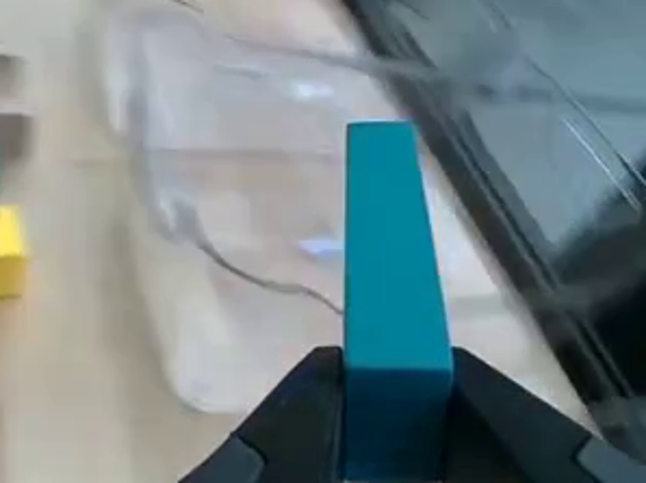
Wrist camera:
- Find the true width of the teal block.
- 1.4 cm
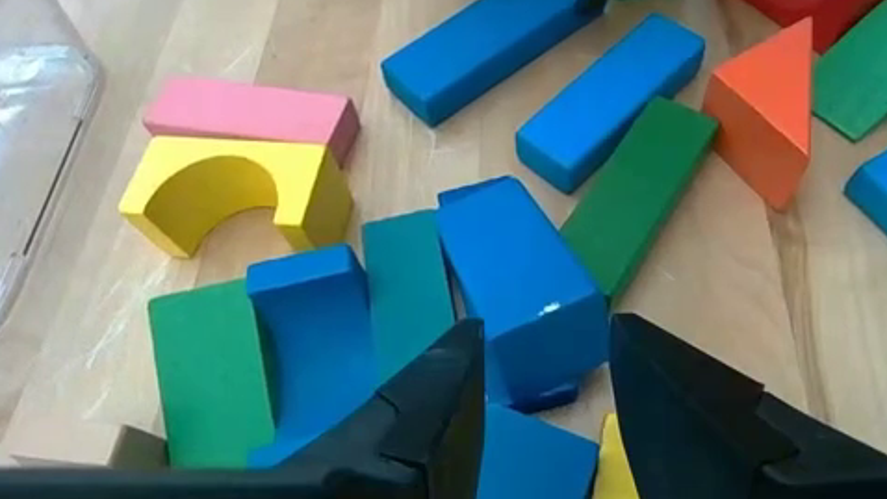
- Find the true width of the tilted blue block @ column 522, row 288.
- 3.1 cm
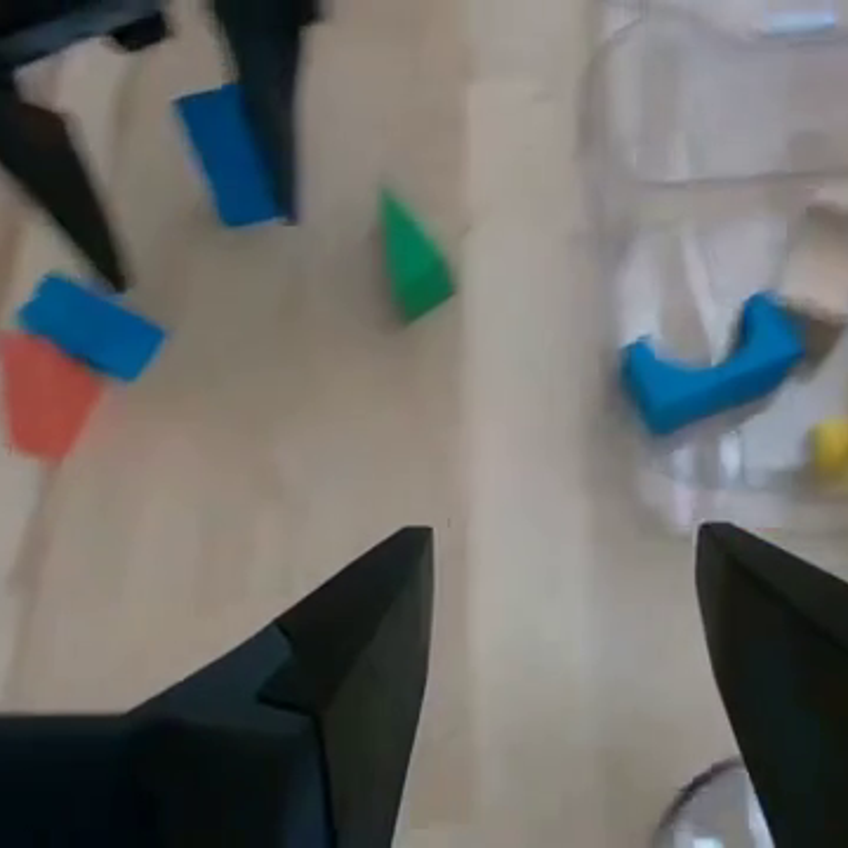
- Find the true width of the green wedge.
- 2.5 cm
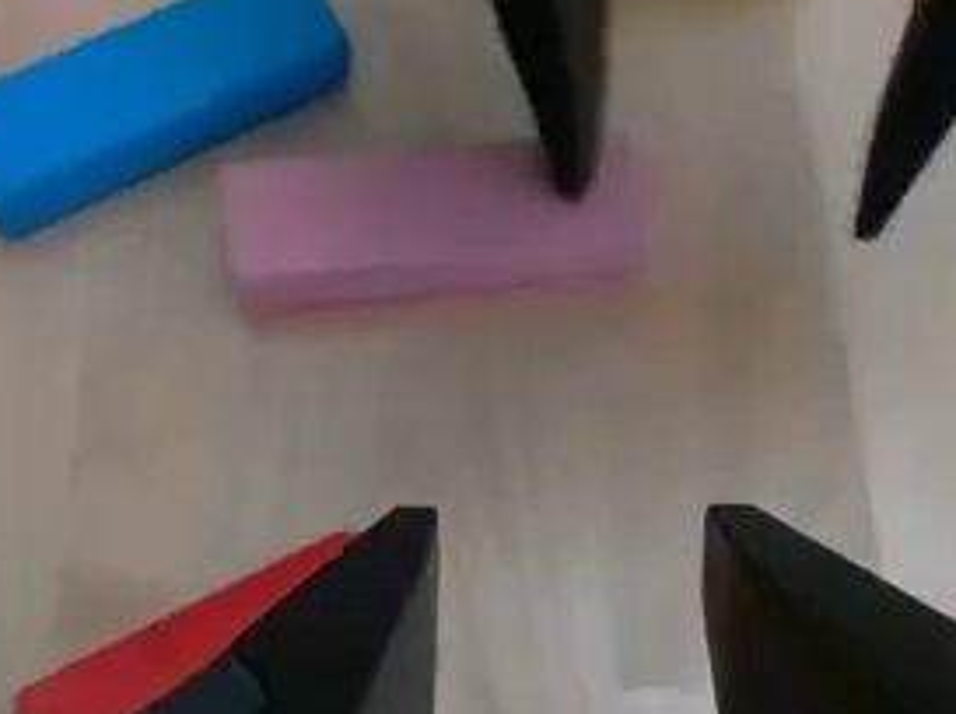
- Find the true width of the pink block.
- 2.8 cm
